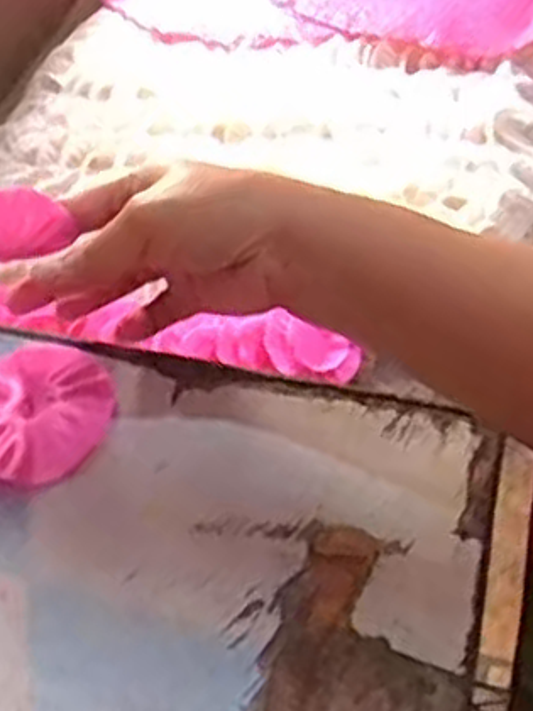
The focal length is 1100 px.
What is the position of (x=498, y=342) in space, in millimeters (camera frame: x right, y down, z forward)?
(86, -5, 413)

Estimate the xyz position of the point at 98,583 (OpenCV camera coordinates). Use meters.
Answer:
(-0.065, 0.087, 0.441)

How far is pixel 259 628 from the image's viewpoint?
424mm

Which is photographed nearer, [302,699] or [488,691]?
[302,699]

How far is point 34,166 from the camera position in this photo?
93.0 centimetres

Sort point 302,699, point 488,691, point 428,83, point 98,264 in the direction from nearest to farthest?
point 302,699, point 98,264, point 488,691, point 428,83

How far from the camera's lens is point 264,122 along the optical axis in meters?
0.974

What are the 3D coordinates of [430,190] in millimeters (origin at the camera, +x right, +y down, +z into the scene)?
(134, -134, 888)

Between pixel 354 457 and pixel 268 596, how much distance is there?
0.072m

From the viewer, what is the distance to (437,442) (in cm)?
47.1

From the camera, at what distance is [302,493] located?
1.512 feet

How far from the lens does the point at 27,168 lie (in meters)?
0.926

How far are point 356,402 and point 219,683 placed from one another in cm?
13.5

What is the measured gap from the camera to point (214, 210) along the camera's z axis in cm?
43.1

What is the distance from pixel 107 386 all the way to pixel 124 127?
1.686 ft

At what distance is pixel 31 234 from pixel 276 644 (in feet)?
0.636

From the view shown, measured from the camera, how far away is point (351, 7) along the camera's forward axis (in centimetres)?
104.2

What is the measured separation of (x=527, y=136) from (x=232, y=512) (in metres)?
0.591

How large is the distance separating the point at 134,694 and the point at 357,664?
80mm

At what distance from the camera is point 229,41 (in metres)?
1.028

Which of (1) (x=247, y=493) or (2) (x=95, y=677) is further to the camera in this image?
(1) (x=247, y=493)

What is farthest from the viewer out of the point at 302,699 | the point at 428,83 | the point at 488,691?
the point at 428,83
